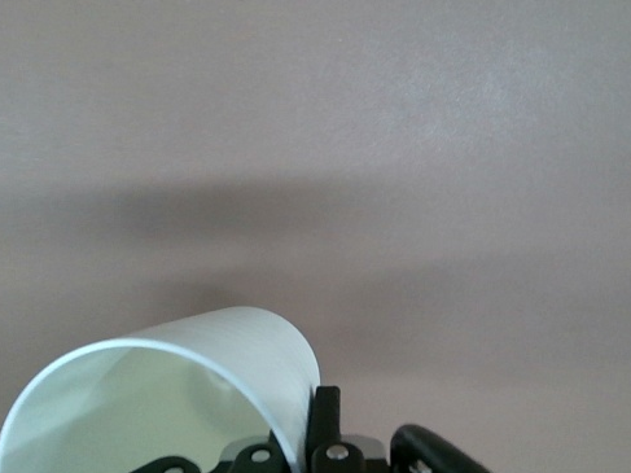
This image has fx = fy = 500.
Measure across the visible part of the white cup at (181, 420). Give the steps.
Actual span ≈ 7.2 cm
Edges: (6, 420), (306, 421)
Apparent span = √((306 − 6)² + (421 − 420)²) = 300 px
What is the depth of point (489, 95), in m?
0.26
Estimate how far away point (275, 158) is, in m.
0.26
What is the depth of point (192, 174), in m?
0.26
